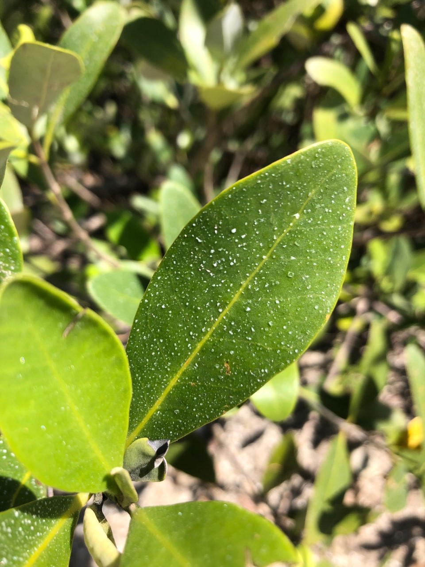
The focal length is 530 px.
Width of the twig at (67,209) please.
0.4 centimetres
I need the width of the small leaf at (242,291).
3.5 centimetres
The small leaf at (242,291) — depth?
11.0 centimetres
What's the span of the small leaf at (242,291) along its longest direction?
7.6 centimetres
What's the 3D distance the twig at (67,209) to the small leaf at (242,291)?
11.8 centimetres
